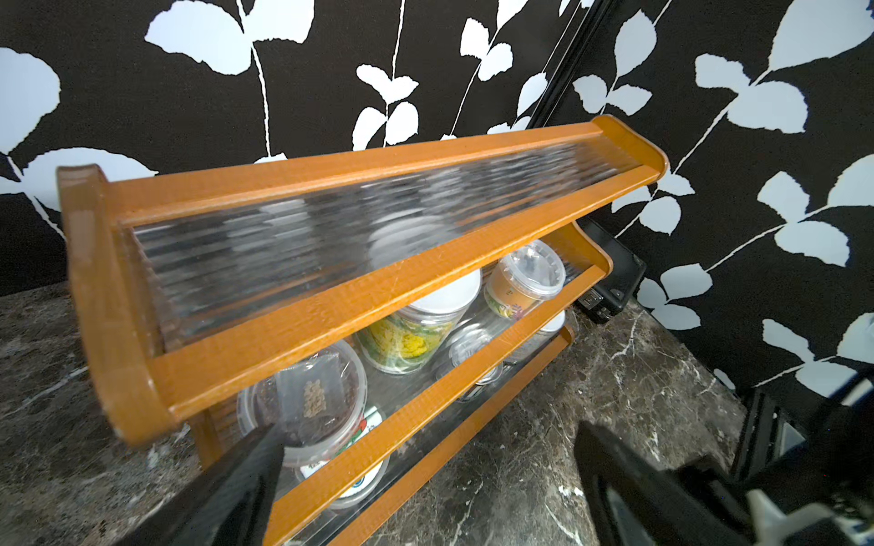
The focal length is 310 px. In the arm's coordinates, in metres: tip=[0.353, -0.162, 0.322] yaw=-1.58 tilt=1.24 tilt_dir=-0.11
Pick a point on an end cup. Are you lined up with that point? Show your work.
End cup: at (307, 402)
Going straight down, the gripper lands at: (346, 528)
Error right in the picture ≈ -0.046 m
Error up in the picture ≈ 0.039 m
Picture right, in the arm's axes = (cos(yaw), sin(yaw)) = (cos(-1.58), sin(-1.58)) = (-0.009, -1.000)
Picture up, in the arm's axes = (-sin(yaw), cos(yaw)) = (1.000, -0.009)
Move = error right × picture right + error up × picture up = -0.046 × (-0.009, -1.000) + 0.039 × (1.000, -0.009) = (0.039, 0.046) m
Goal = tip + move = (0.353, -0.162) + (0.039, 0.046) = (0.392, -0.116) m
Distance to move = √(0.039² + 0.046²) = 0.060 m
Lined up (within 0.02 m)? 0.060 ≥ 0.02, so no
